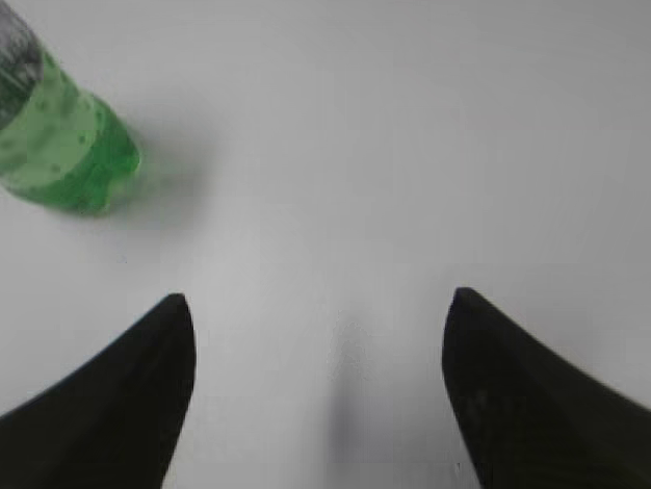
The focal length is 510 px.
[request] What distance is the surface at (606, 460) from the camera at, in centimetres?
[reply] approximately 6.2 centimetres
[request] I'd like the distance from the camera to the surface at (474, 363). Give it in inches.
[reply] approximately 4.1 inches
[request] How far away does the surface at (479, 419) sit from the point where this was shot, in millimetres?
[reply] approximately 104 millimetres
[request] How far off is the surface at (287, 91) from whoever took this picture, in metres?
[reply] approximately 0.271 metres
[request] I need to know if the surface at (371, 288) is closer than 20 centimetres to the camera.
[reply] no
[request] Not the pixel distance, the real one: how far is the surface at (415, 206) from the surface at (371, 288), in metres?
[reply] approximately 0.046 metres
